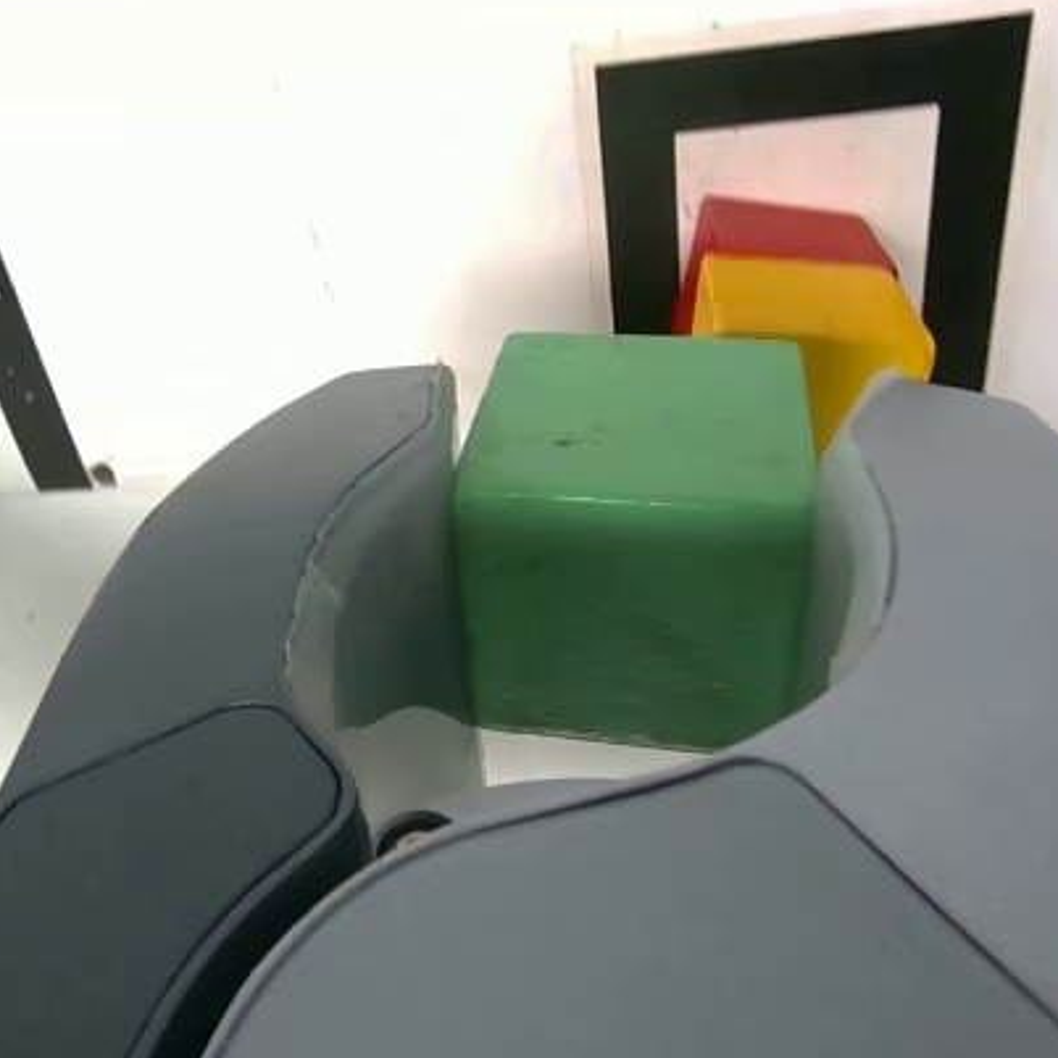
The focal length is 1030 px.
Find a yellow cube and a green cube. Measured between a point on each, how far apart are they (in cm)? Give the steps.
Yellow cube: at (848, 314), depth: about 19.8 cm
Green cube: at (698, 609), depth: about 11.5 cm
Gap in the image plane: about 6.7 cm
Depth gap = 19.8 - 11.5 = 8.3 cm
Straight-line distance = sqrt(gap in the image plane^2 + depth gap^2) = sqrt(6.7^2 + 8.3^2) = 10.7 cm
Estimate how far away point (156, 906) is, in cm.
6.3
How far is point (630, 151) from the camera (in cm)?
25.6
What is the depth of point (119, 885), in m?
0.064
